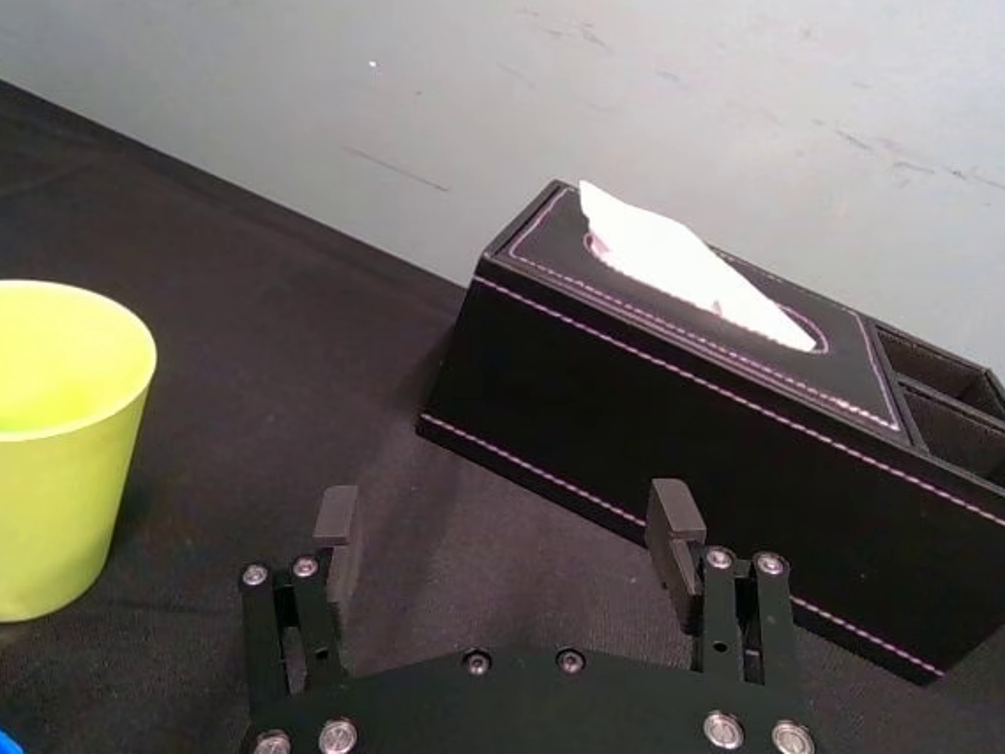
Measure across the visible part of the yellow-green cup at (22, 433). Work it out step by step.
Real size ≈ 9.6 cm
Edges: (22, 281), (22, 620)
Apparent size = 620 - 281 = 339 px
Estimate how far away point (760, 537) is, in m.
0.278
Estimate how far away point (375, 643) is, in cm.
22.7
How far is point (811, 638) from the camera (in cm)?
28.8
